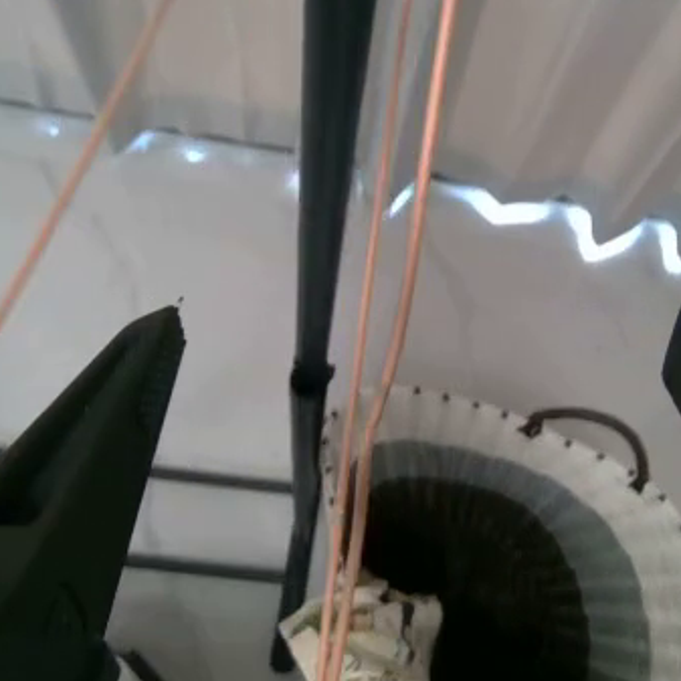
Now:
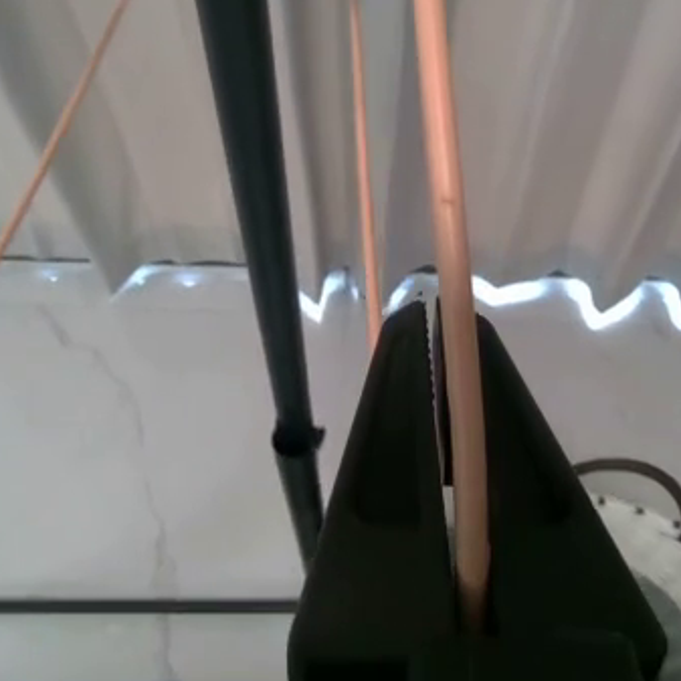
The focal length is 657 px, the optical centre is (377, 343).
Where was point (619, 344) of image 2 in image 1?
[609, 279]
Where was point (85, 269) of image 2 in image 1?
[88, 126]
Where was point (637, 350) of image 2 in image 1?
[625, 287]
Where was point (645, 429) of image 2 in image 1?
[617, 364]
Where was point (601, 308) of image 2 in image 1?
[599, 240]
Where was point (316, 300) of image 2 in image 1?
hidden
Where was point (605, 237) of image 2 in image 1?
[617, 172]
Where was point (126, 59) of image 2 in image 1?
out of view
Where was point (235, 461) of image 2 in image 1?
[225, 343]
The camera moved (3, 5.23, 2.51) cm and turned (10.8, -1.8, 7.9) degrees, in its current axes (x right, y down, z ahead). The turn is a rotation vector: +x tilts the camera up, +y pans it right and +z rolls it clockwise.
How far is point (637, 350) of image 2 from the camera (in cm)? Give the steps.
Same point in image 1: (625, 287)
Lens distortion: small
Corrected for the turn = (625, 287) rotated by (-10.8, 1.8, -7.9) degrees = (646, 375)
Disparity in y = 375 - 350 = 25 px
Pixels from centre = 375 - 343 = 32 px
Depth = (focal length * move down - pixels from centre * move ahead) / disparity = (657 * 5.23 - 32 * 2.51) / 25 = (3436.11 - 80.32) / 25 = 3355.79 / 25 = 134.2 cm
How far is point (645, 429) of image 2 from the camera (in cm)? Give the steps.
Same point in image 1: (617, 364)
Lens distortion: small
Corrected for the turn = (617, 364) rotated by (-10.8, 1.8, -7.9) degrees = (655, 455)
Disparity in y = 455 - 429 = 26 px
Pixels from centre = 455 - 343 = 112 px
Depth = (focal length * move down - pixels from centre * move ahead) / disparity = (657 * 5.23 - 112 * 2.51) / 26 = (3436.11 - 281.12) / 26 = 3154.99 / 26 = 121.3 cm
